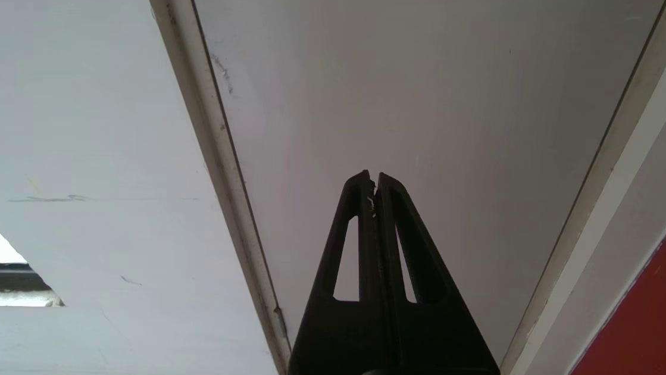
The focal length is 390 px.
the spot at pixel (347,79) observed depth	47.1cm
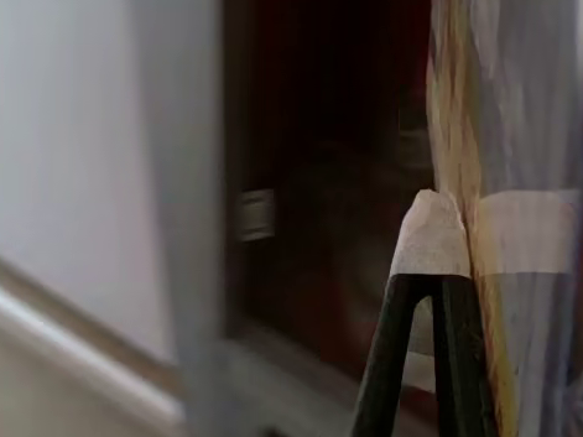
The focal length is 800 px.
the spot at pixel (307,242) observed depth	41.0cm
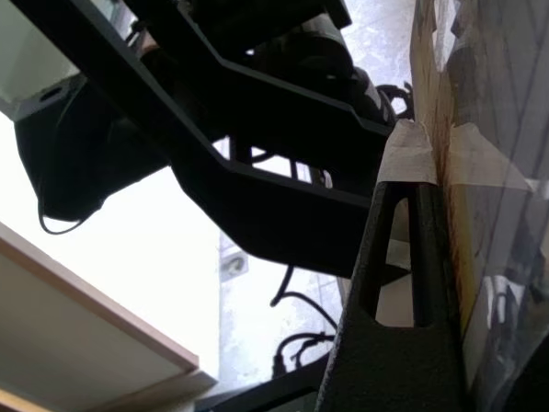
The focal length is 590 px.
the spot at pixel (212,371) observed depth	168.4cm
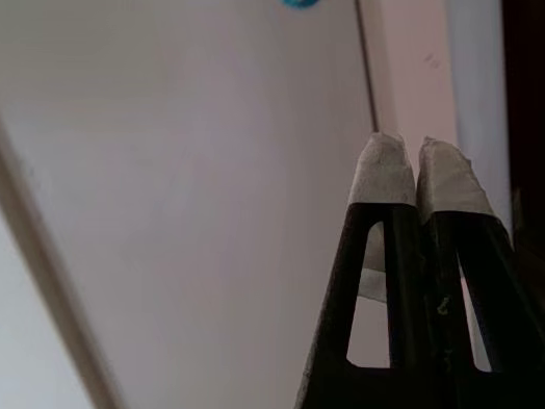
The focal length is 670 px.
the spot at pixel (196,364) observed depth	106.0cm
